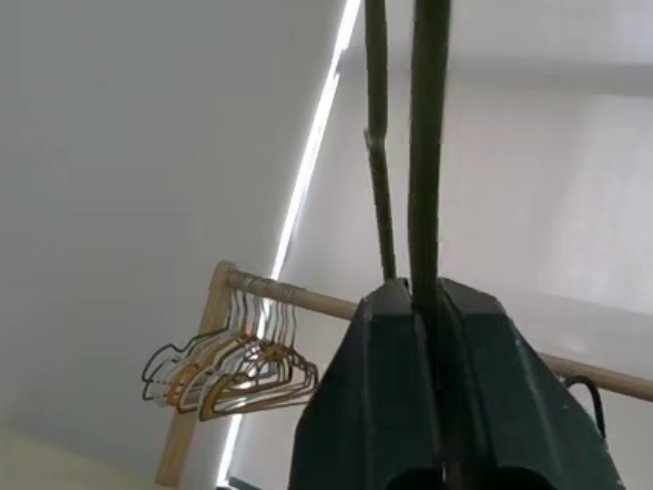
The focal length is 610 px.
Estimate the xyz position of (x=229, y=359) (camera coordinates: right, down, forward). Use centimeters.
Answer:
(-13.8, 16.3, 86.4)

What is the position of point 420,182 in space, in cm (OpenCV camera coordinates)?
(1.2, -0.8, 7.9)

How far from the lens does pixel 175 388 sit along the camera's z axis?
78.8 cm

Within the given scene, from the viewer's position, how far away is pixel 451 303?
0.078 metres

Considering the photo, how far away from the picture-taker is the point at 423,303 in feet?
0.270

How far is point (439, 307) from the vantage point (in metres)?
0.081

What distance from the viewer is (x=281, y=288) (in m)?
0.911

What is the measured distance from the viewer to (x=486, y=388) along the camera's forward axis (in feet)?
0.214

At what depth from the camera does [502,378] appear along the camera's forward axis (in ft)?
0.218

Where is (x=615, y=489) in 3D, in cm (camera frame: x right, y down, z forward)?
(3.0, 2.6, 6.0)

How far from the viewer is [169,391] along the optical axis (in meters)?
0.788

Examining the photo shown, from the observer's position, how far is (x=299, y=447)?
67 mm
